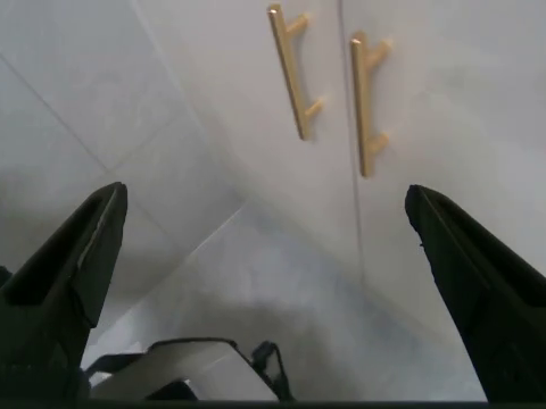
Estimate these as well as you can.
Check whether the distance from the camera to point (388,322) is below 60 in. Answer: yes
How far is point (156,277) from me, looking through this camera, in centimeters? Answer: 99.2 cm
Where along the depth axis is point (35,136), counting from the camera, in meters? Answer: 0.591 m
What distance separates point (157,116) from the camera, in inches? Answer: 28.0 in
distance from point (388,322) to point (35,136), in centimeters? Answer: 77.3 cm
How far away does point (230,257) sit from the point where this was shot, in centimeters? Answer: 98.7 cm
